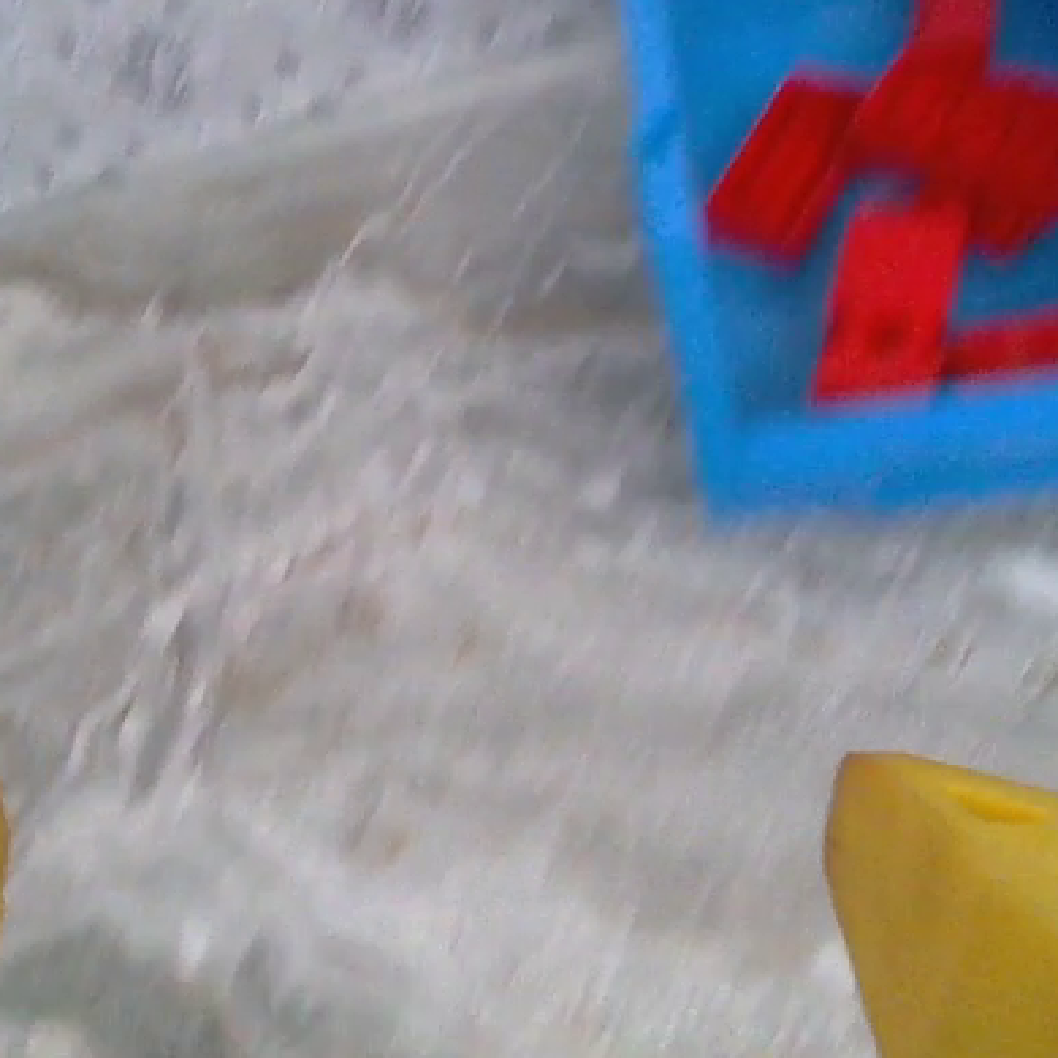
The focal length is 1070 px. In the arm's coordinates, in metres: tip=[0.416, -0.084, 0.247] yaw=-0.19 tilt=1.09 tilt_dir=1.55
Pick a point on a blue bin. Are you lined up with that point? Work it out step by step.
Blue bin: pixel (926, 457)
Where the gripper would land if lowered vertically: (681, 1045)
Gap right in the image ≈ 0.082 m
Gap up in the image ≈ 0.117 m
Image right, in the arm's axes = (cos(yaw), sin(yaw)) = (cos(-0.19), sin(-0.19)) = (0.982, -0.189)
Image up, in the arm's axes = (-sin(yaw), cos(yaw)) = (0.189, 0.982)
Move = gap right * image right + gap up * image up = 0.082 * (0.982, -0.189) + 0.117 * (0.189, 0.982) = (0.103, 0.099) m
New position = tip + move = (0.416, -0.084) + (0.103, 0.099) = (0.519, 0.015) m
Distance to move = sqrt(0.103^2 + 0.099^2) = 0.143 m
Lined up (within 0.02 m)? 0.143 >= 0.02, so no
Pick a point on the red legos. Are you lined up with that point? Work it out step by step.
Red legos: pixel (926, 177)
Where the gripper would land if lowered vertically: (681, 1045)
Gap right in the image ≈ 0.112 m
Gap up in the image ≈ 0.225 m
Image right, in the arm's axes = (cos(yaw), sin(yaw)) = (cos(-0.19), sin(-0.19)) = (0.982, -0.189)
Image up, in the arm's axes = (-sin(yaw), cos(yaw)) = (0.189, 0.982)
Move = gap right * image right + gap up * image up = 0.112 * (0.982, -0.189) + 0.225 * (0.189, 0.982) = (0.153, 0.200) m
New position = tip + move = (0.416, -0.084) + (0.153, 0.200) = (0.569, 0.116) m
Distance to move = sqrt(0.153^2 + 0.200^2) = 0.252 m
Lined up (within 0.02 m)? 0.252 >= 0.02, so no
